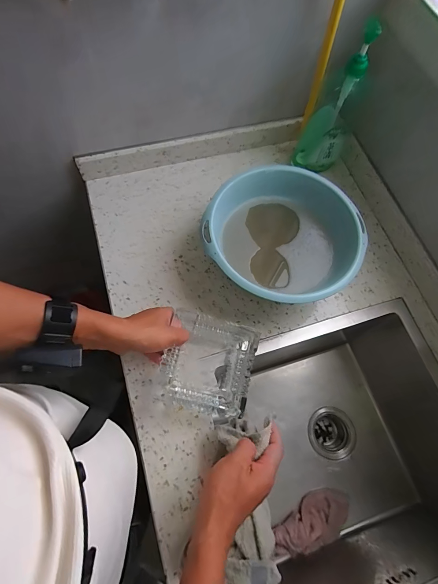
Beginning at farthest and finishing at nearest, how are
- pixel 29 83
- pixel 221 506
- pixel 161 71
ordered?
pixel 161 71
pixel 29 83
pixel 221 506

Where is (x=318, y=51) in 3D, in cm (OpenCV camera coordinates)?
(18.5, -44.9, 57.9)

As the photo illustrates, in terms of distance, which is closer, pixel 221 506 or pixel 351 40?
pixel 221 506

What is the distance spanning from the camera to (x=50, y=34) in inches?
16.85

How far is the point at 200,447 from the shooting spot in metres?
0.495

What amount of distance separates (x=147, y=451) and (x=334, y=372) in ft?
1.643

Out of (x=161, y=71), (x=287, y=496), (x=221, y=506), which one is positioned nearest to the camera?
(x=221, y=506)

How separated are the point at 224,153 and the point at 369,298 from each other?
46.1 centimetres

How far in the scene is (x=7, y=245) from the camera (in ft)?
2.272

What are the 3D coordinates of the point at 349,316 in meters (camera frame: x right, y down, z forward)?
(0.252, 0.046, 0.598)

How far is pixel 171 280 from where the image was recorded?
60.2 cm

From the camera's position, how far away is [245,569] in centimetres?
40.5

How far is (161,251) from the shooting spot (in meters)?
0.627

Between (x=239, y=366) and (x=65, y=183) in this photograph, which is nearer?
(x=239, y=366)

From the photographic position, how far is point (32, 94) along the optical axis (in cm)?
50.0

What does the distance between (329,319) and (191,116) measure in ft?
1.632

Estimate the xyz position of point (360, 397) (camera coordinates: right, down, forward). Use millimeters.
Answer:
(353, 263, 774)

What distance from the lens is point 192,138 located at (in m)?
0.681

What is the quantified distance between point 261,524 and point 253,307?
0.336m

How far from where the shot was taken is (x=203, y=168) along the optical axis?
700mm

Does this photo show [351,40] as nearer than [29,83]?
No

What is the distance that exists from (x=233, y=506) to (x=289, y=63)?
72.9cm

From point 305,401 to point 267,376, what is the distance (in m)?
0.108
